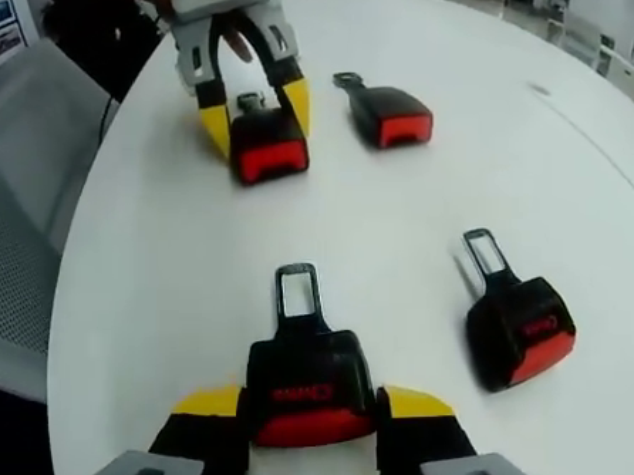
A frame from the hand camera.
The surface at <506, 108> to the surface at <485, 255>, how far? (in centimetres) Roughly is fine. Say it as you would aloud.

twenty-four centimetres

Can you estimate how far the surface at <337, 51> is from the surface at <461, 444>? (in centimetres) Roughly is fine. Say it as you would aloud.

forty-nine centimetres

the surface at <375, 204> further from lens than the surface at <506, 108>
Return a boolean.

false

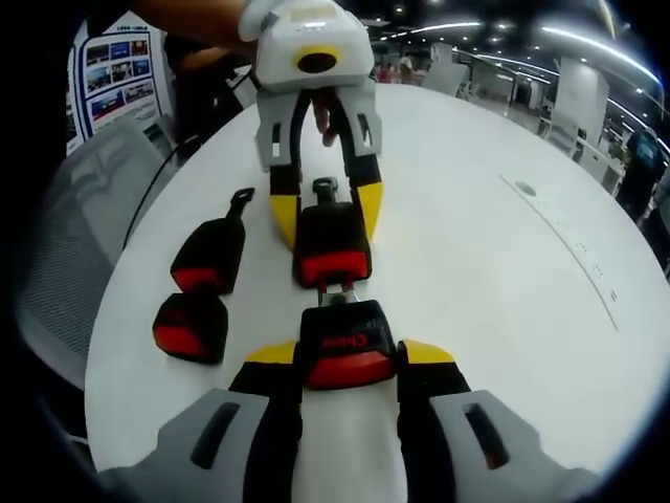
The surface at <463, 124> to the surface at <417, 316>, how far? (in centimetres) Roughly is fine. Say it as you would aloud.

sixty-two centimetres

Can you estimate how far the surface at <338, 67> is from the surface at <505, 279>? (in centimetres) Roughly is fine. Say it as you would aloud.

twenty-one centimetres

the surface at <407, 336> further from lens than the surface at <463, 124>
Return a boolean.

false

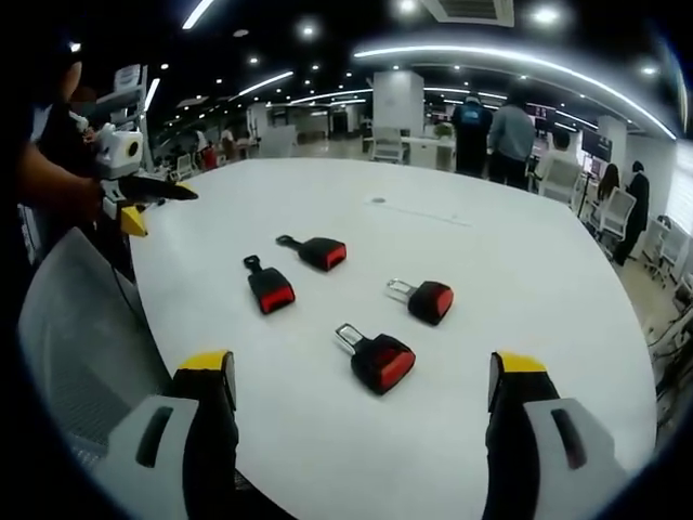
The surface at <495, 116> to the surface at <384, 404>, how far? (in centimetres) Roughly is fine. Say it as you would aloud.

two hundred seventy-one centimetres

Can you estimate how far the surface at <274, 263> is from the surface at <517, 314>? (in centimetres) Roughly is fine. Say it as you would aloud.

thirty-nine centimetres

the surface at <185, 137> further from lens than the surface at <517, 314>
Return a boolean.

true

